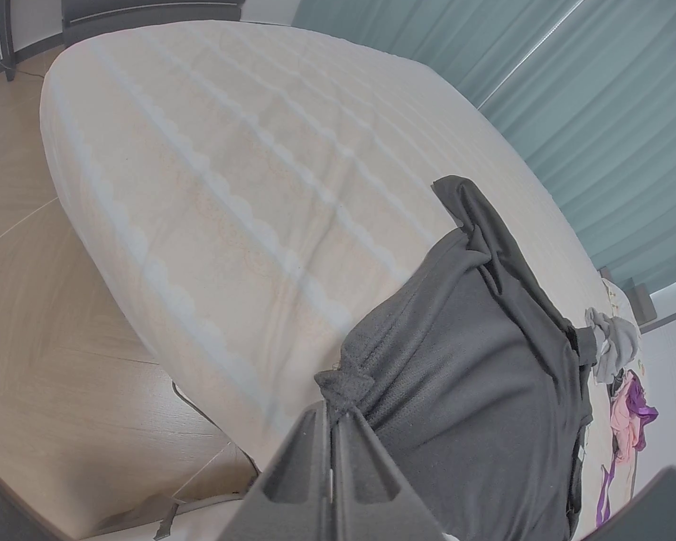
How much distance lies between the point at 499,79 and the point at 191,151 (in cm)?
169.4

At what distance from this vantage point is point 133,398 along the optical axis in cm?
36.4

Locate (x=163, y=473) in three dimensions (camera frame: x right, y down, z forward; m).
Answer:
(-0.347, 0.400, 0.326)

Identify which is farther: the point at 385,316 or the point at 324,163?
the point at 324,163

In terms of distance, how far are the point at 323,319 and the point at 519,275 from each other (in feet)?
1.025

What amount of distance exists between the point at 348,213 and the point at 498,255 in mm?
236

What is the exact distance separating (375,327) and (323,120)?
25.6 cm

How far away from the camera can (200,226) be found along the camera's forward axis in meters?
0.157

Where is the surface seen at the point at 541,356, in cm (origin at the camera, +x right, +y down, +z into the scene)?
(27.0, 11.1, 25.7)

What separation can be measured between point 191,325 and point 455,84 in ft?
5.893

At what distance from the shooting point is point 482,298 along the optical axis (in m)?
0.250

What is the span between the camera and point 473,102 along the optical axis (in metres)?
1.219

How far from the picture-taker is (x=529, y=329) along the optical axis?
255mm

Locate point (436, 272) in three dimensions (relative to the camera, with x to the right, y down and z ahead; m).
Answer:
(0.091, 0.001, 0.220)

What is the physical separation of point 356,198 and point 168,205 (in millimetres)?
165

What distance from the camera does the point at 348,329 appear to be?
0.564ft

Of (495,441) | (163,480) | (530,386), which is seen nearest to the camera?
(495,441)

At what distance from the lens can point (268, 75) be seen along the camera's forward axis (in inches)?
11.12

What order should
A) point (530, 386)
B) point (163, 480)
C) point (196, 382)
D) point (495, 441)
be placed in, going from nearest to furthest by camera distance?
point (196, 382), point (495, 441), point (530, 386), point (163, 480)

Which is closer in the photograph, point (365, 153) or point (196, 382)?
point (196, 382)

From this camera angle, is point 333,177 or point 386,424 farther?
point 333,177

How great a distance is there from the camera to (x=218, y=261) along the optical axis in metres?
0.153

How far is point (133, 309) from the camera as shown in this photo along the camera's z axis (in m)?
0.142
